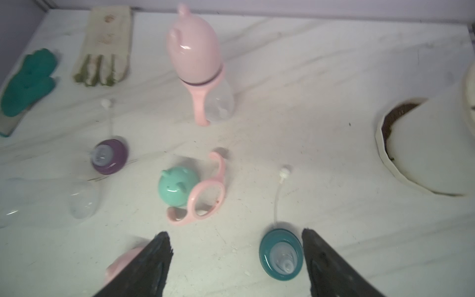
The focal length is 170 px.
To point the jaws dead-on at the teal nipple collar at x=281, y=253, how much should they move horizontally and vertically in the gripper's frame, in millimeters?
68 mm right, 156 mm down

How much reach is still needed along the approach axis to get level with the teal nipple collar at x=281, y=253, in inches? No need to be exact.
4 in

